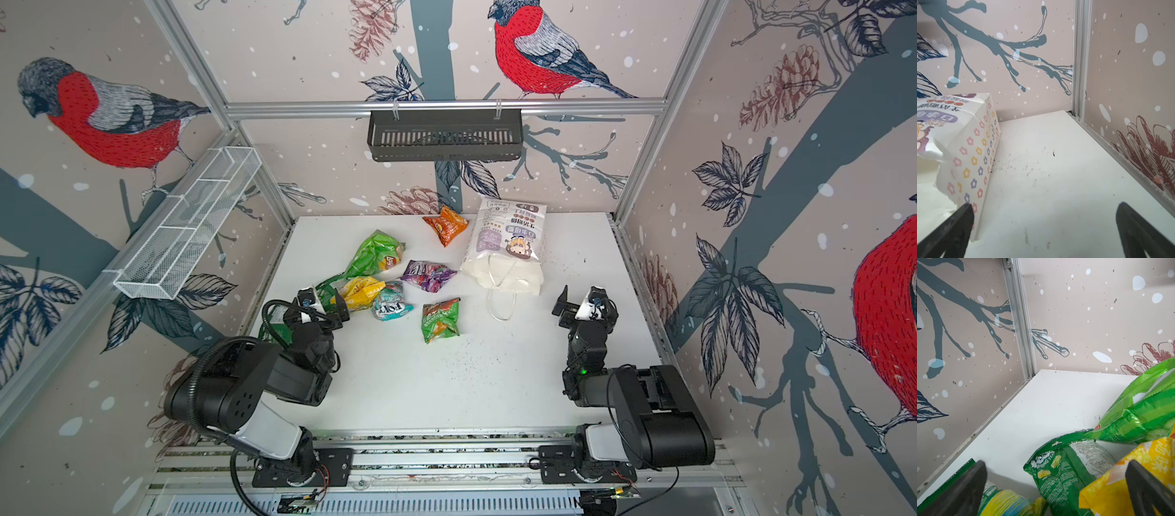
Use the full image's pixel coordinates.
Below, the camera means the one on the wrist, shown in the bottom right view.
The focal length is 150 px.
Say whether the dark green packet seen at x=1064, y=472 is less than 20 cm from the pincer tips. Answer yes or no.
Yes

